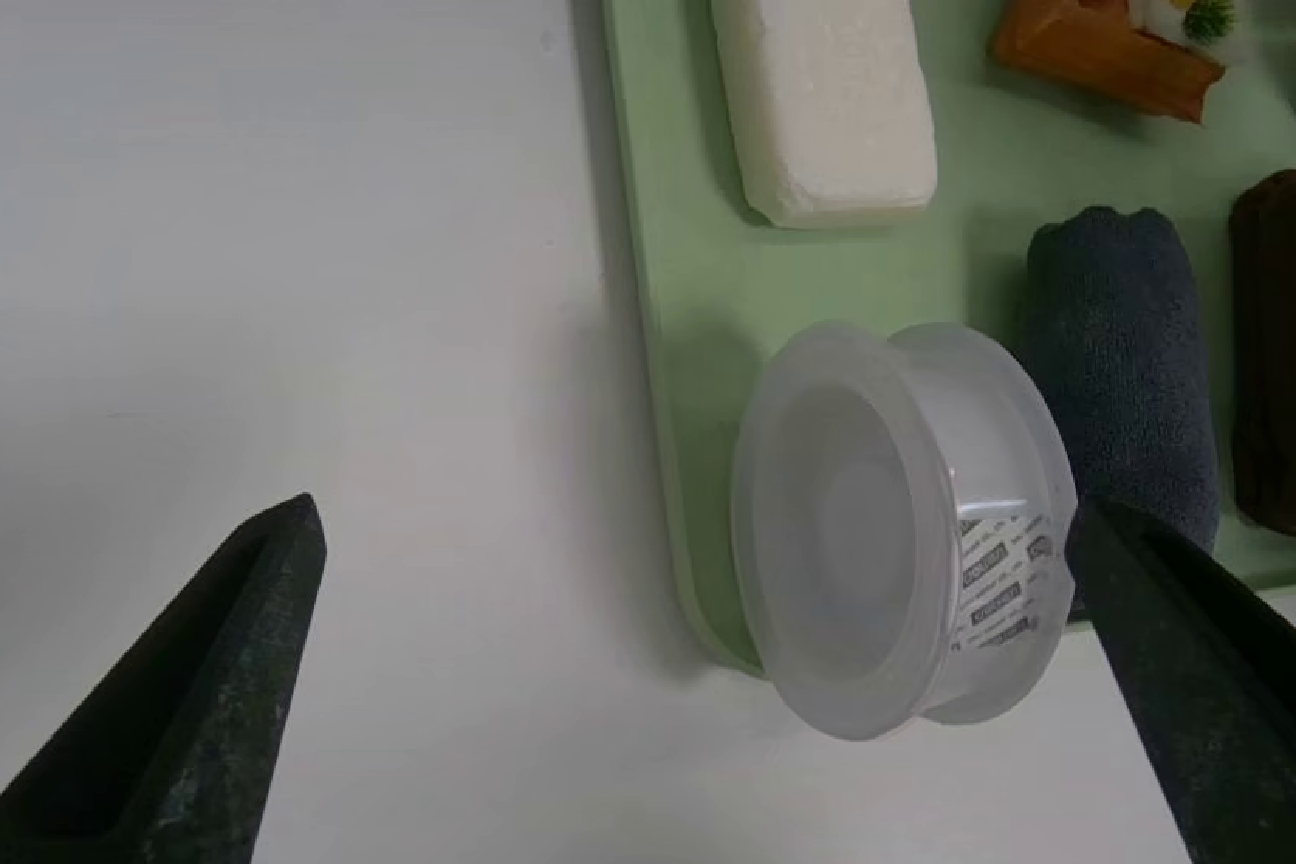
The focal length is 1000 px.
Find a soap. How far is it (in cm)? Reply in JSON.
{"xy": [818, 56], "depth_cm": 29.4}
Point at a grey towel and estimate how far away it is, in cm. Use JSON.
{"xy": [1106, 346], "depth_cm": 30.2}
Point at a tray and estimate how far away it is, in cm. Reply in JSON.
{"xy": [1052, 152], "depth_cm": 35.4}
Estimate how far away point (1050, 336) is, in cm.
31.4
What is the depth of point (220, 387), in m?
0.264
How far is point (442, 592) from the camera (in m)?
0.280
